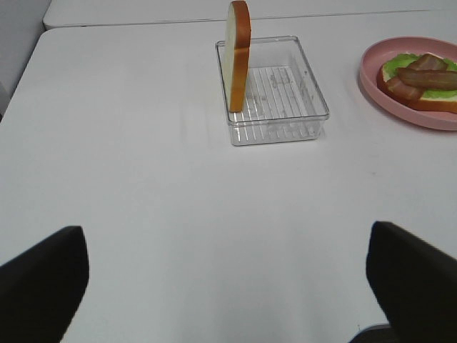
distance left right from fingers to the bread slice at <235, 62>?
1.7 centimeters to the right
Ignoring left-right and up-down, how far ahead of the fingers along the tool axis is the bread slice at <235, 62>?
37.5 centimeters
